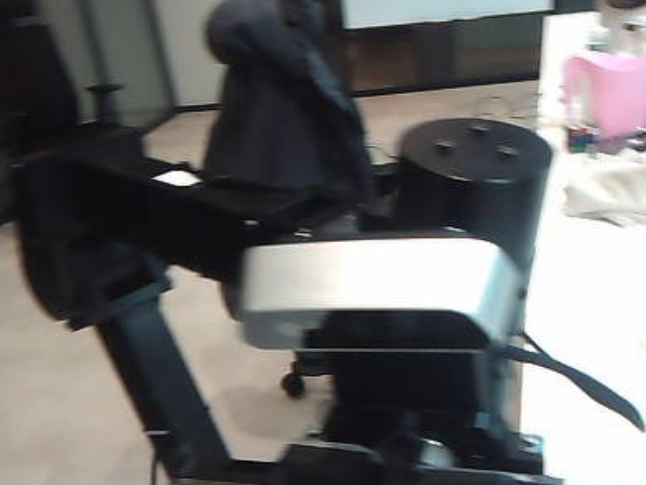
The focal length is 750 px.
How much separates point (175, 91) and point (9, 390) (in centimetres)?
323.1

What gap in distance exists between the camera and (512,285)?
20.5cm

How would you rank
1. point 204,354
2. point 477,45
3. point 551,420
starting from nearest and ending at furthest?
point 551,420 → point 204,354 → point 477,45

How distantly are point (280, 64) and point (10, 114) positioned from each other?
250.2cm

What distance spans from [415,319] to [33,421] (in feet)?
8.28

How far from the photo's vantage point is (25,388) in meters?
2.67

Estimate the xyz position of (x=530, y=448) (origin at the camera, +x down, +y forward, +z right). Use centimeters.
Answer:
(6.9, 24.6, 7.0)

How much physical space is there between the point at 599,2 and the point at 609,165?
4.109ft

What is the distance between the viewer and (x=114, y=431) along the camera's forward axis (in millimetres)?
2346

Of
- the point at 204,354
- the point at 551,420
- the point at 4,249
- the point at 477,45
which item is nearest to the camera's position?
the point at 551,420

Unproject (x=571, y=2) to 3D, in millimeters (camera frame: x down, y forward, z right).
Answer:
(-1382, 4243, 1428)

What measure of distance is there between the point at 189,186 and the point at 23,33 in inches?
139.80

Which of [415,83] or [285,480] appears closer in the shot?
[285,480]

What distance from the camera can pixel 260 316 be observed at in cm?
20.7

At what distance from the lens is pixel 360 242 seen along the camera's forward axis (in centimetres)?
20.7

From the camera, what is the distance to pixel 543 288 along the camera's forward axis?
3.715 ft

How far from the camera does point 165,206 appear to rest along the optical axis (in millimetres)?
465

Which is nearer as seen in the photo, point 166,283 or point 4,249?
point 166,283

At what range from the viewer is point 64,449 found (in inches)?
90.47

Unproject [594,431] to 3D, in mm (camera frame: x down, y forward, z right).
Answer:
(212, 814, 303)

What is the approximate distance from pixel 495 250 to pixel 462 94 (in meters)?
4.92

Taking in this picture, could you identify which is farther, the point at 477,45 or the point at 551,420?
the point at 477,45

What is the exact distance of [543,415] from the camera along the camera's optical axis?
857 millimetres
